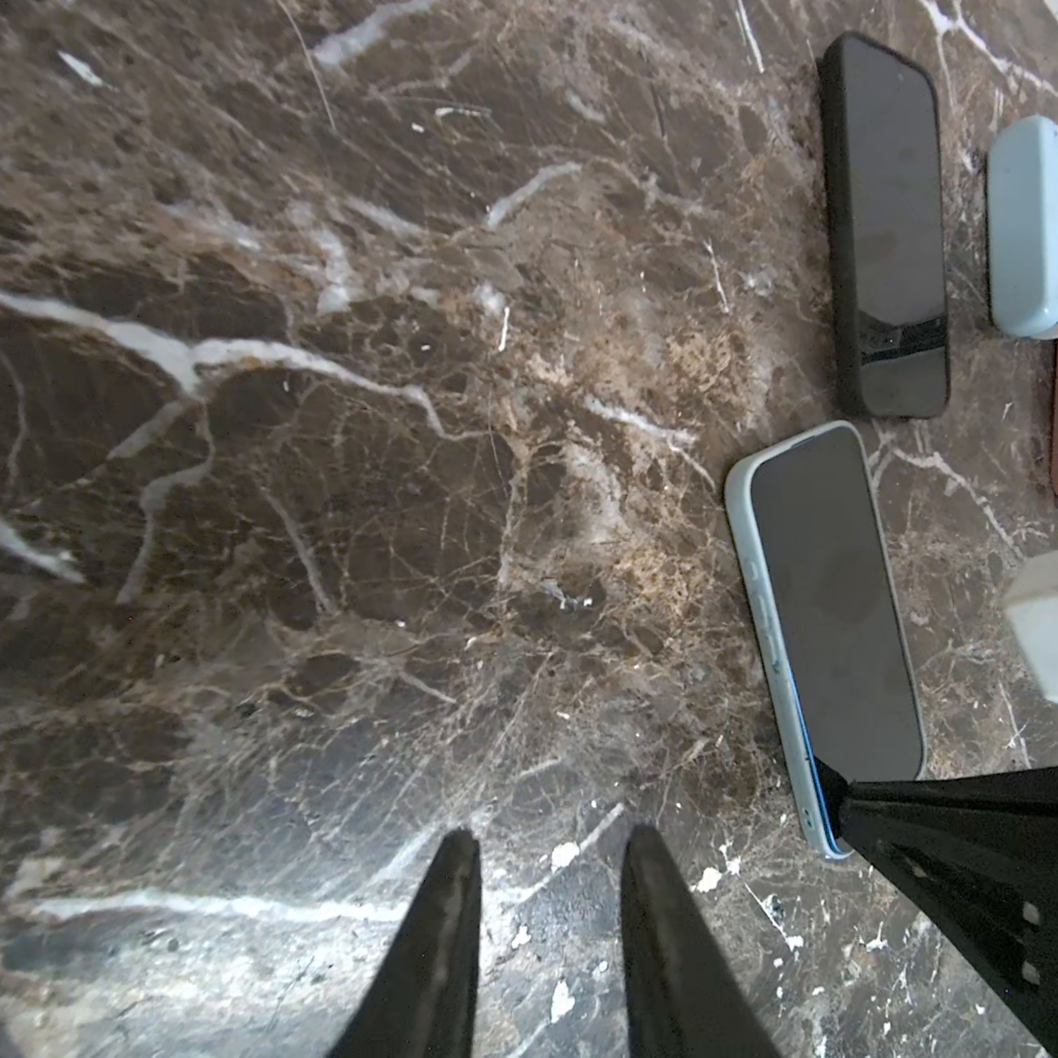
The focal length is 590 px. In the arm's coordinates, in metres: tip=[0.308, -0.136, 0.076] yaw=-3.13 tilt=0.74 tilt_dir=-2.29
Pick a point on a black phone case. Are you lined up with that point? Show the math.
Black phone case: pixel (834, 130)
Where the gripper would land, going straight down: (401, 756)
Error right in the picture ~ 0.179 m
Error up in the picture ~ 0.216 m
Picture right, in the arm's axes = (cos(yaw), sin(yaw)) = (cos(-3.13), sin(-3.13)) = (-1.000, -0.012)
Picture up, in the arm's axes = (-sin(yaw), cos(yaw)) = (0.012, -1.000)
Move = error right * picture right + error up * picture up = 0.179 * (-1.000, -0.012) + 0.216 * (0.012, -1.000) = (-0.176, -0.218) m
Target = tip + move = (0.308, -0.136) + (-0.176, -0.218) = (0.132, -0.354) m
Length of the move = sqrt((-0.176)**2 + (-0.218)**2) = 0.280 m
Lined up (within 0.02 m)? 0.280 >= 0.02, so no
